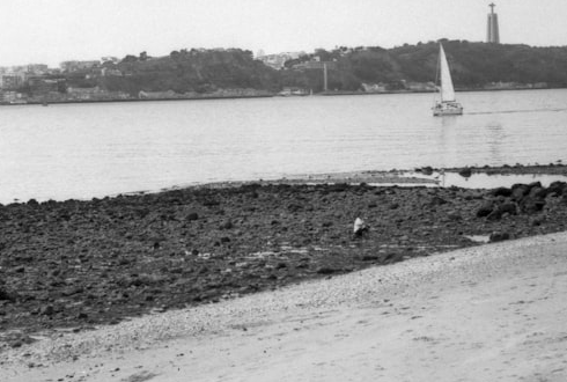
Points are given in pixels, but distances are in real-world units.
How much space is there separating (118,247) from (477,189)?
1314cm

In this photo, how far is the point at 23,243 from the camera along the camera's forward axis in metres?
19.4

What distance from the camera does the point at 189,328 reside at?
37.6ft

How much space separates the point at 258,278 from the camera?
1491 centimetres

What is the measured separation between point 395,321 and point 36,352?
3.36 m

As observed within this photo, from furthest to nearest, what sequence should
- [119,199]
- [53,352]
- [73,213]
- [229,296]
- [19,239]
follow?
1. [119,199]
2. [73,213]
3. [19,239]
4. [229,296]
5. [53,352]

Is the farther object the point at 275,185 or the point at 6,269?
the point at 275,185

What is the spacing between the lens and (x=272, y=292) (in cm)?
1382

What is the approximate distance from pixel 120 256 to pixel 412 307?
712 centimetres

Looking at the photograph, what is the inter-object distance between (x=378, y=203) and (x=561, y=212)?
449 cm

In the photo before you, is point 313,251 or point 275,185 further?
point 275,185

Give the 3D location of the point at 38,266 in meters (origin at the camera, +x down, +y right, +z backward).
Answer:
(1.09, -3.51, -16.29)

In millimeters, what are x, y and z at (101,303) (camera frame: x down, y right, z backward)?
(1319, -2129, -13298)

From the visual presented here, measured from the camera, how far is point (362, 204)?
24.2 meters

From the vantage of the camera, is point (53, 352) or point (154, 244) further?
point (154, 244)

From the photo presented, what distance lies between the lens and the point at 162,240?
62.7ft

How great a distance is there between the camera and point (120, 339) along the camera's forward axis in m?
11.1

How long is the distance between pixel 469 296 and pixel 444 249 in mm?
6210

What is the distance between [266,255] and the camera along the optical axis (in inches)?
673

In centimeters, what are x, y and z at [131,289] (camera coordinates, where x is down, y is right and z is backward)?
(123, -189, -1418)

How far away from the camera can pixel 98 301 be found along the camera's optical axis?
13428 millimetres

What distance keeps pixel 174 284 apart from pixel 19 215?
1090 cm

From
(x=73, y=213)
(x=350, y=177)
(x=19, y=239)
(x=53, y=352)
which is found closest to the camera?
(x=53, y=352)
